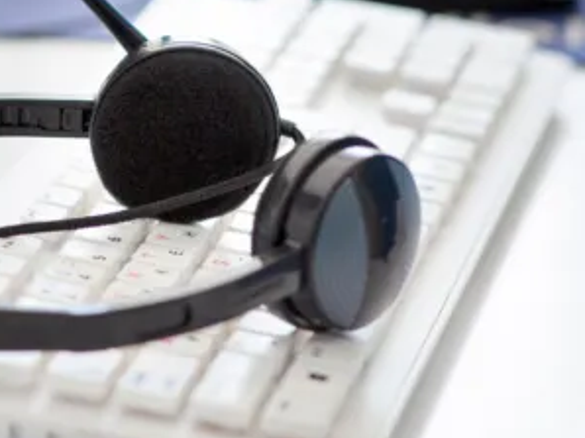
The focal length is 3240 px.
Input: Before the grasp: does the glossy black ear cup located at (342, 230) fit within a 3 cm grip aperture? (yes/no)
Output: no
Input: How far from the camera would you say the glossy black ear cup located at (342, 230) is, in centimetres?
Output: 96.1
